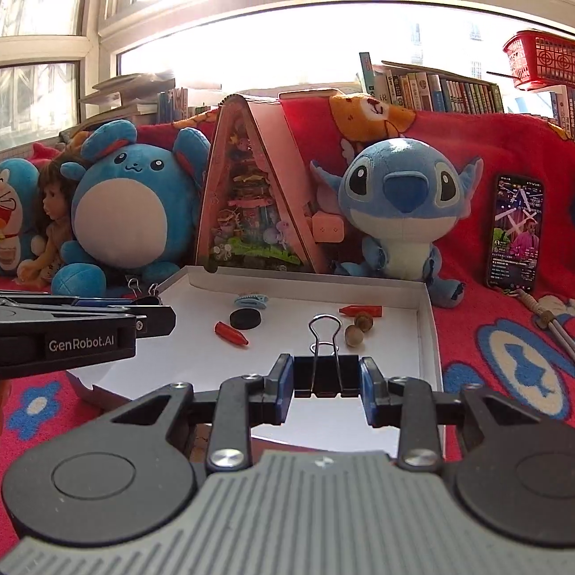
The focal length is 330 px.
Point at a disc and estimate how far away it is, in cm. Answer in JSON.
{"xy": [245, 318], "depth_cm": 34.0}
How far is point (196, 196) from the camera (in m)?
0.41
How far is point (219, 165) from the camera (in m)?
0.36
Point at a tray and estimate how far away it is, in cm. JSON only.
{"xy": [429, 328], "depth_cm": 28.1}
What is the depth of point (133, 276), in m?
0.43
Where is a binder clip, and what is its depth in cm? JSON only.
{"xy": [326, 370], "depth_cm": 13.9}
